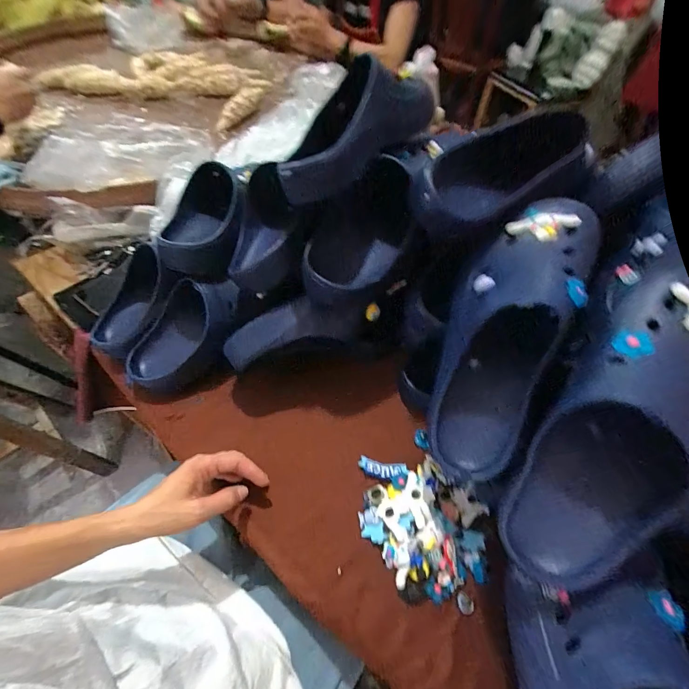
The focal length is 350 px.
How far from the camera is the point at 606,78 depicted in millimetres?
1942

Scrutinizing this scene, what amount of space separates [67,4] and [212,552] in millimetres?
2085

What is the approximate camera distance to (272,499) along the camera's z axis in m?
0.430

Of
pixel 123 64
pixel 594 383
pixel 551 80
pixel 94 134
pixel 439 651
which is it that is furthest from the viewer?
pixel 551 80

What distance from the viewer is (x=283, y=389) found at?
50.6cm

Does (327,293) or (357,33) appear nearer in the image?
(327,293)

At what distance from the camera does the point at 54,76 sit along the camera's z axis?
1.080 metres

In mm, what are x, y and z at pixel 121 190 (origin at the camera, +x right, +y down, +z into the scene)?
(-413, -285, 652)

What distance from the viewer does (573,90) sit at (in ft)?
6.597

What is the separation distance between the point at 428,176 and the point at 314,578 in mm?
451

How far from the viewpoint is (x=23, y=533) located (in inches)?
12.85

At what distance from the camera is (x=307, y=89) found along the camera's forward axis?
0.884 metres

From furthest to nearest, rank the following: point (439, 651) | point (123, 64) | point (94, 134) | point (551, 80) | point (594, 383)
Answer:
point (551, 80) > point (123, 64) > point (94, 134) > point (439, 651) > point (594, 383)

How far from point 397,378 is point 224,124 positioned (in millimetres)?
1017

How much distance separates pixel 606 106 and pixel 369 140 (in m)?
2.495

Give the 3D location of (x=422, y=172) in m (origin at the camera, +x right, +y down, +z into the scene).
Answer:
(0.082, -0.179, 0.367)

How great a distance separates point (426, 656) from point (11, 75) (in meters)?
1.370

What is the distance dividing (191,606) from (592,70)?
2.829 meters

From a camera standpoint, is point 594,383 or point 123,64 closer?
point 594,383

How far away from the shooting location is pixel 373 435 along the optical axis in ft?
1.834

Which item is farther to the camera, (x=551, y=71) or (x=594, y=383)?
(x=551, y=71)

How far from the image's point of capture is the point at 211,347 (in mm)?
515

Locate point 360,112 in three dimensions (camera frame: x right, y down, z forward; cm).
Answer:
(1.7, -23.9, 36.2)
